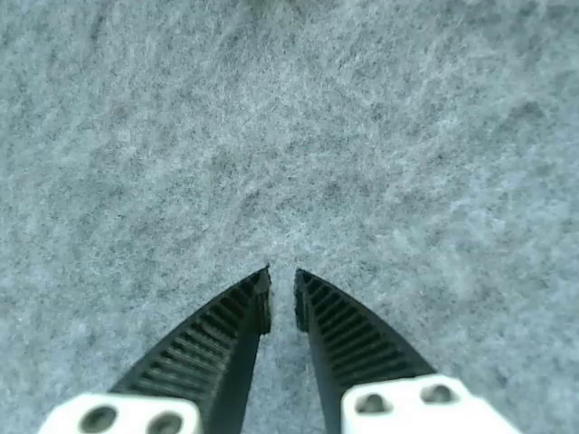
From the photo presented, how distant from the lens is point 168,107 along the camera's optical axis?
0.500 feet

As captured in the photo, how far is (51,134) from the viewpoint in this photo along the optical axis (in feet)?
0.55

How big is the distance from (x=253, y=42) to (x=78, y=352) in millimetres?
133

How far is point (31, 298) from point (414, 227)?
0.15m

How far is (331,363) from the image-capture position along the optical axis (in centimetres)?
8.6

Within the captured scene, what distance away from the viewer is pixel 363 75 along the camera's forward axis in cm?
13.2

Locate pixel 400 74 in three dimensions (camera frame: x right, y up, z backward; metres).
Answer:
(0.035, 0.045, -0.129)

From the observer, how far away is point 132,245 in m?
0.15

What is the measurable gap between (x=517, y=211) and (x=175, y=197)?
0.11 metres

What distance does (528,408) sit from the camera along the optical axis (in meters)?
0.12

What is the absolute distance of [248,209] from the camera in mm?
142

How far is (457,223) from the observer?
12.3 centimetres

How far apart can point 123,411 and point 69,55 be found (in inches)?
5.92

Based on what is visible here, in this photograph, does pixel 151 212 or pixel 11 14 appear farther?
pixel 11 14

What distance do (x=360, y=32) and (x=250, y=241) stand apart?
78 mm

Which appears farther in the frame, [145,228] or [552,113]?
[145,228]

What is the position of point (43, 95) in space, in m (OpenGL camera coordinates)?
(-0.101, 0.050, -0.169)

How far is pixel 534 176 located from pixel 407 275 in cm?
4.6

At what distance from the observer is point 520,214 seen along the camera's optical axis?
11.9 centimetres

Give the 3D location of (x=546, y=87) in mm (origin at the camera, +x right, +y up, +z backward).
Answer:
(75, 38, -118)

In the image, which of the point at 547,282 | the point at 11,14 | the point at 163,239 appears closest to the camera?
the point at 547,282

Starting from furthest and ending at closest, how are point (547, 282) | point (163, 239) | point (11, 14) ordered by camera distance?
point (11, 14)
point (163, 239)
point (547, 282)
